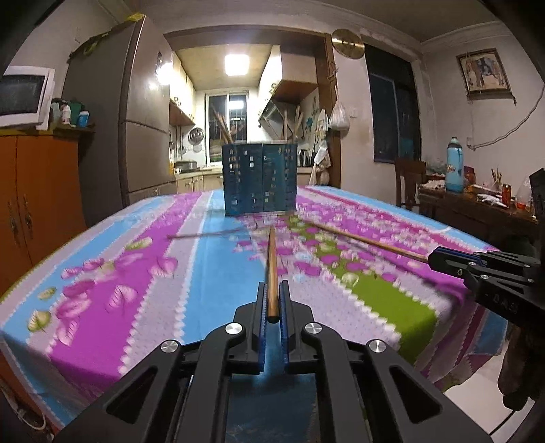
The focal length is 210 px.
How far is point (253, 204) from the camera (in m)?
0.39
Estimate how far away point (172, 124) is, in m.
2.86
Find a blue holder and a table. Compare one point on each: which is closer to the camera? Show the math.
Blue holder: at (259, 179), depth ~ 38.0 cm
Table: at (102, 306), depth ~ 12.8 cm
Comparison: 12.8 < 38.0
Answer: table
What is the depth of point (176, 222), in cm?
37.9
